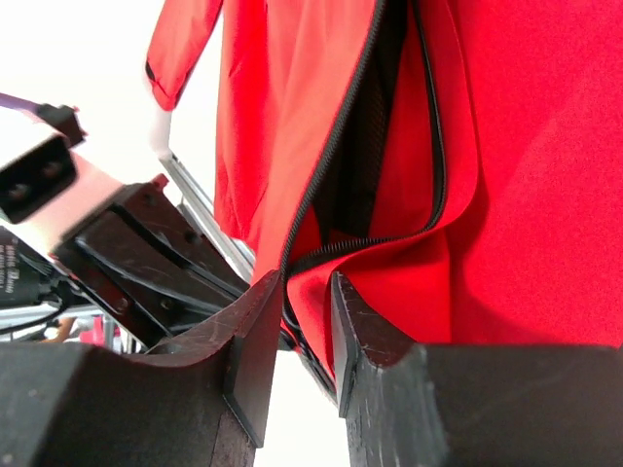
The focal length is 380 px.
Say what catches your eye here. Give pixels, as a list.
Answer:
- zipper [317,177]

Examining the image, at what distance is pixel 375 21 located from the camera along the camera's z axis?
14.1 cm

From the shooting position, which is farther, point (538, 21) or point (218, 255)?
point (218, 255)

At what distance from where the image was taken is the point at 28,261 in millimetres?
242

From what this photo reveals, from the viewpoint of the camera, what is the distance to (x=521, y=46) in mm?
158

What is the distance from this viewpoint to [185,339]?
82 mm

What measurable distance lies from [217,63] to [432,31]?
36.6 centimetres

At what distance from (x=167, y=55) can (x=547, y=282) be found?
590 millimetres

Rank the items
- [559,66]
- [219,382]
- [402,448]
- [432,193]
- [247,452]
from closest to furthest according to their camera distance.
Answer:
[402,448] → [219,382] → [247,452] → [559,66] → [432,193]

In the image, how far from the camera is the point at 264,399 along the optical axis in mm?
110

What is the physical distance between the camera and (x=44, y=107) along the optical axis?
0.629 ft

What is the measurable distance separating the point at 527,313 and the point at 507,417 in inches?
5.81

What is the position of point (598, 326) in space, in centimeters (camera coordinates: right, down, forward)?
(10.1, 3.5, 13.7)

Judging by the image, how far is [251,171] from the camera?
36.3 centimetres

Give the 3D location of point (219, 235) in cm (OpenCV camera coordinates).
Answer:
(-12.4, 0.7, 47.1)

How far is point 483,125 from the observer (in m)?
0.172

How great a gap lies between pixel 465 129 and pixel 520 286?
0.243ft

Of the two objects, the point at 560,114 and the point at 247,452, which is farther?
the point at 560,114
